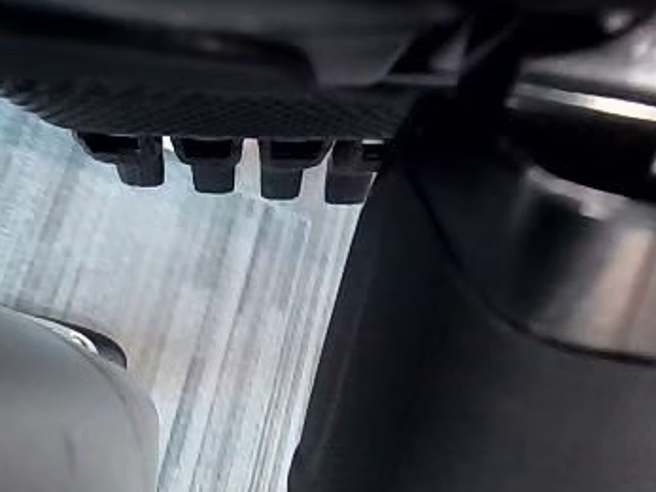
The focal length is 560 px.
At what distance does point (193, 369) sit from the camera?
1.953 feet

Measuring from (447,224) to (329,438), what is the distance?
0.03m

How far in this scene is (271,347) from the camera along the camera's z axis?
25.22 inches

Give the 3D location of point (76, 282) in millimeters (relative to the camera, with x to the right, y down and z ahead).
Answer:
(-257, 38, 550)

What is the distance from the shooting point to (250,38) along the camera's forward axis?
0.159 feet

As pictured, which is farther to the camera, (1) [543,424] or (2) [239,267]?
(2) [239,267]

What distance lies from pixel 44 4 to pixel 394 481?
0.170 ft

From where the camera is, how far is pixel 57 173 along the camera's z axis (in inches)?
21.77

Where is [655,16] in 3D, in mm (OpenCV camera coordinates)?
(26, -19, 49)

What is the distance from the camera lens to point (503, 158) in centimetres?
4.7

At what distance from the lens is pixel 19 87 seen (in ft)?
0.19

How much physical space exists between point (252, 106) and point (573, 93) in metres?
0.03

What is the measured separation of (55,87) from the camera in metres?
0.06

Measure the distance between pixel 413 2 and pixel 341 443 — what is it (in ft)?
0.14

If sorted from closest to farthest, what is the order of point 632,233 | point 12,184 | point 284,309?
point 632,233, point 12,184, point 284,309

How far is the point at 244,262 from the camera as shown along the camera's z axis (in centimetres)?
63.6

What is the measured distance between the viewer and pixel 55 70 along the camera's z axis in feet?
0.17

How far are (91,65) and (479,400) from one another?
1.77 inches

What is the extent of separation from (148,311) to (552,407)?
0.57 m

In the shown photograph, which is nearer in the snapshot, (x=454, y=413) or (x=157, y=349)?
(x=454, y=413)

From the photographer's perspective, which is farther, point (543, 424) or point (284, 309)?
point (284, 309)

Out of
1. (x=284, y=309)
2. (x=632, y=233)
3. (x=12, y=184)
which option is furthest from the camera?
(x=284, y=309)

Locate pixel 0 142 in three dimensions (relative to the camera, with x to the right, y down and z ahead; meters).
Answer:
(-0.326, -0.103, 0.533)
